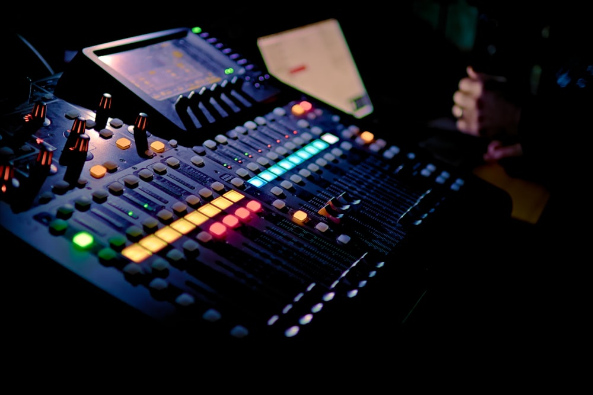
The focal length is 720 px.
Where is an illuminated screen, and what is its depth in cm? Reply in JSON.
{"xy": [169, 67], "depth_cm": 84.3}
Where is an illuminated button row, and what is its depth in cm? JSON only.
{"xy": [193, 223], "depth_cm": 65.4}
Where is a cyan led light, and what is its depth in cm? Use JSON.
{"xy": [293, 160], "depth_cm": 79.1}
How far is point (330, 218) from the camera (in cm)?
71.4
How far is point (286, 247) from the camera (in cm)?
66.5
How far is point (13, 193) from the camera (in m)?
0.619
